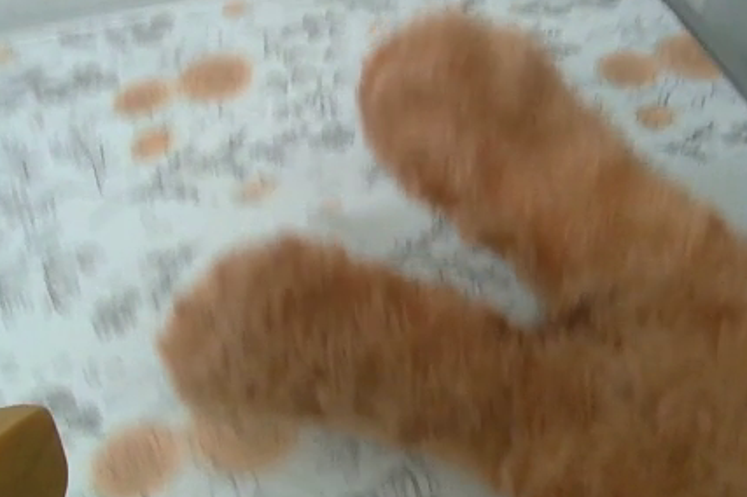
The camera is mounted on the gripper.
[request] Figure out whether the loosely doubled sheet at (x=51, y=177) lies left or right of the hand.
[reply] Left
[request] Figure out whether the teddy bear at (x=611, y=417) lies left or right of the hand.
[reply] Right
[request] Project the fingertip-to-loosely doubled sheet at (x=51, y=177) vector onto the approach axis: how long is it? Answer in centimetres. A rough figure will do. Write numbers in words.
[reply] Twenty-four centimetres
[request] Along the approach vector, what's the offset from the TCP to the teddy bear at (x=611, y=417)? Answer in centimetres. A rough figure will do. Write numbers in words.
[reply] Six centimetres
